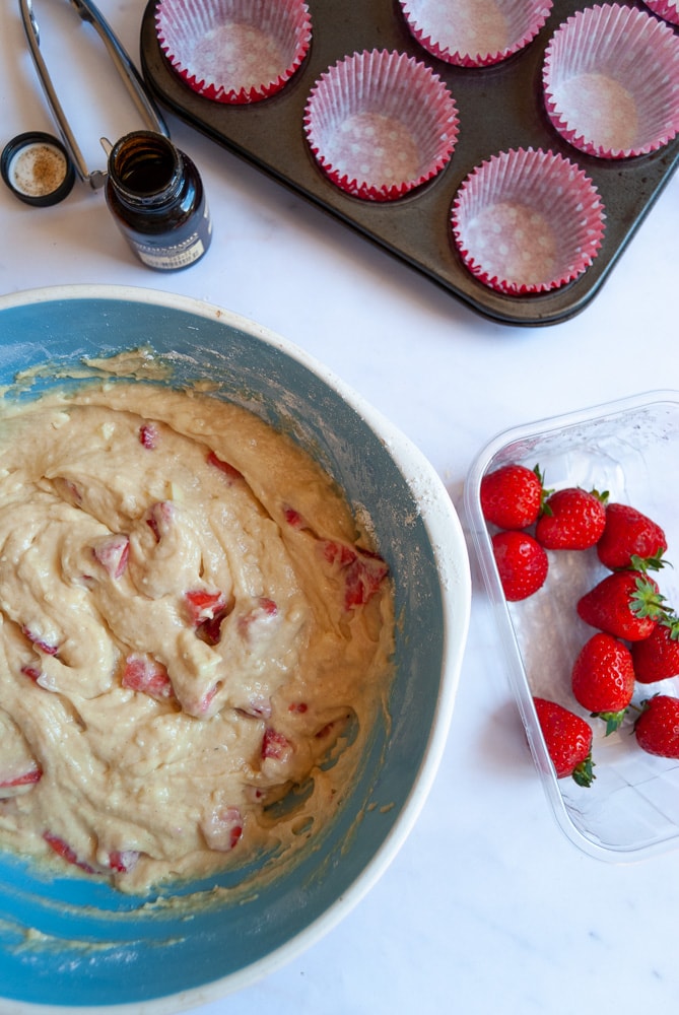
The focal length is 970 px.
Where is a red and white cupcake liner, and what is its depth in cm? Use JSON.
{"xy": [381, 125], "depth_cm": 47.0}
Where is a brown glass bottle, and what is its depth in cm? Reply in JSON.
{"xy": [157, 201], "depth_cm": 38.2}
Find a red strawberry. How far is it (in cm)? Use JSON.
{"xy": [604, 678], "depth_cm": 42.7}
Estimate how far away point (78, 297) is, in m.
0.366
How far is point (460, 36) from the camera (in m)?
0.467
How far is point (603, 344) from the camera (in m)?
0.466
